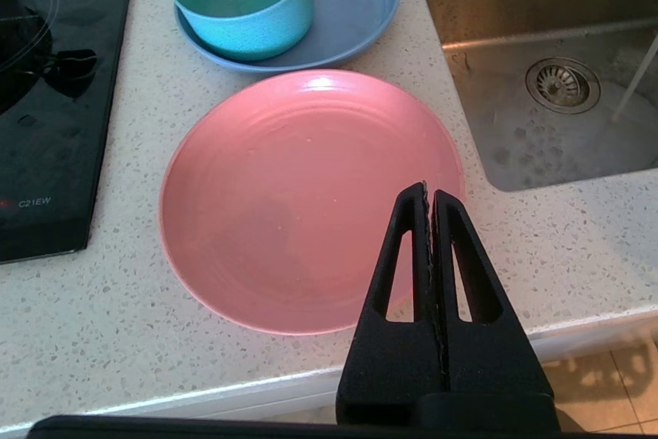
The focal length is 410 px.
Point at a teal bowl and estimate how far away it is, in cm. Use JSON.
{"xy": [245, 17], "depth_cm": 30.9}
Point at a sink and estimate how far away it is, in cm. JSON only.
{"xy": [548, 150], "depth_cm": 59.8}
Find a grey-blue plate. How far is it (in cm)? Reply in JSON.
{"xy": [352, 22], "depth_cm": 38.3}
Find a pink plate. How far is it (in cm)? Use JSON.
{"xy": [309, 199], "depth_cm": 30.1}
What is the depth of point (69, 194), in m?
0.300
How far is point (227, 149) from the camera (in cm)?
30.9
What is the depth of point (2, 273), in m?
0.277
